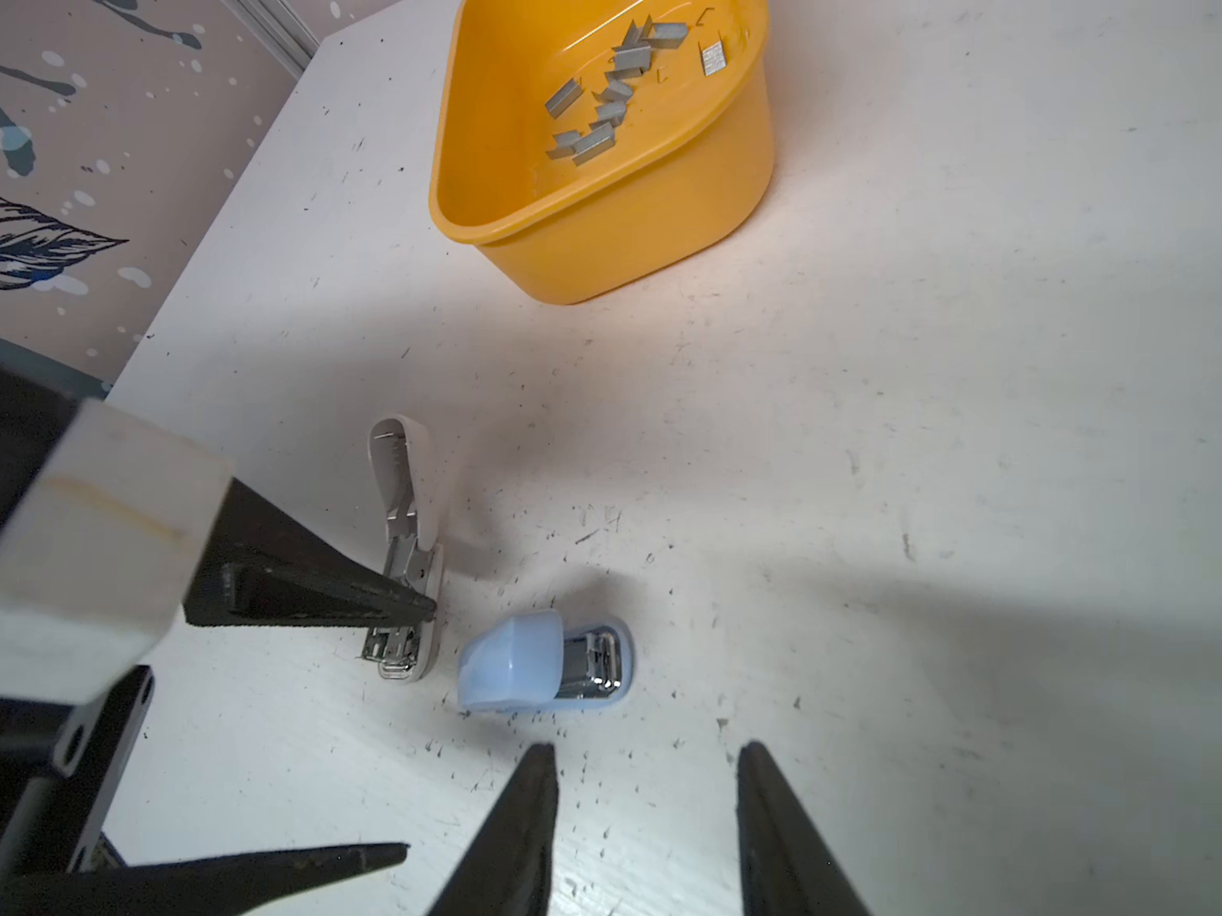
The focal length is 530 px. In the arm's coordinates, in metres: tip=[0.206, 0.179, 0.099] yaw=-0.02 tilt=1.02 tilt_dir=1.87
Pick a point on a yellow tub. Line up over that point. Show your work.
Yellow tub: at (576, 228)
Going straight down, the gripper lands at: (767, 762)
Offset right in the picture: about -0.045 m
Offset up in the picture: about 0.186 m
Picture right, in the arm's axes = (cos(yaw), sin(yaw)) = (cos(-0.02), sin(-0.02)) = (1.000, -0.020)
Picture up, in the arm's axes = (-sin(yaw), cos(yaw)) = (0.020, 1.000)
Move = offset right * picture right + offset up * picture up = -0.045 * (1.000, -0.020) + 0.186 * (0.020, 1.000) = (-0.041, 0.187) m
New position = tip + move = (0.206, 0.179) + (-0.041, 0.187) = (0.165, 0.366) m
Distance to move = sqrt((-0.041)^2 + 0.187^2) = 0.191 m
Already lined up (within 0.02 m)? 0.191 >= 0.02, so no
